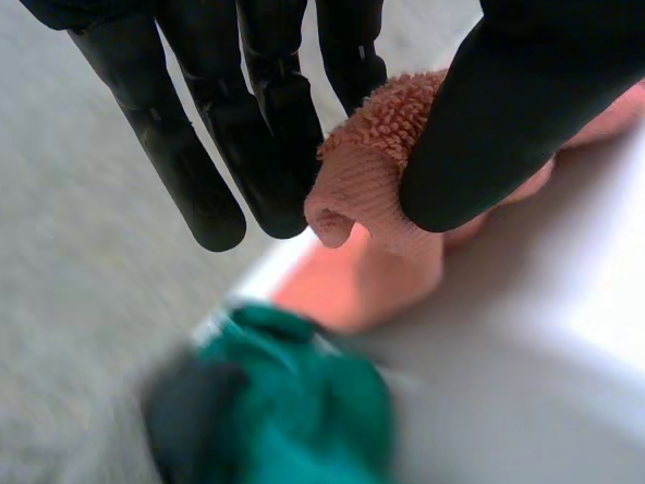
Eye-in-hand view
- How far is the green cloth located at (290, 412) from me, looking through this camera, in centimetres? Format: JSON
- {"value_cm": 19.5}
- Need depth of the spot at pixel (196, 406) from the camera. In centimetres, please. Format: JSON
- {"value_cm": 17.3}
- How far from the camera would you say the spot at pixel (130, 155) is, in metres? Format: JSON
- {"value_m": 0.541}
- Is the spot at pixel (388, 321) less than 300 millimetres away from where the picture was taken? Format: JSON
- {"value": true}
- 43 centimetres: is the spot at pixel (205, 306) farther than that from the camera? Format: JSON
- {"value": true}
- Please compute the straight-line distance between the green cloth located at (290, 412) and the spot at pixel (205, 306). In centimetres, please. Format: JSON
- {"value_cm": 41.8}
